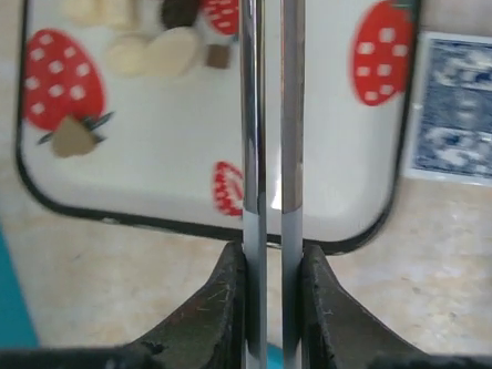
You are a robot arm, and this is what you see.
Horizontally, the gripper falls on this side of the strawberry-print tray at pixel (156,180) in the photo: right
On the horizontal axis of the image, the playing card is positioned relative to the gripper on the right.
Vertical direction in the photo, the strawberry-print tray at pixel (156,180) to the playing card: up.
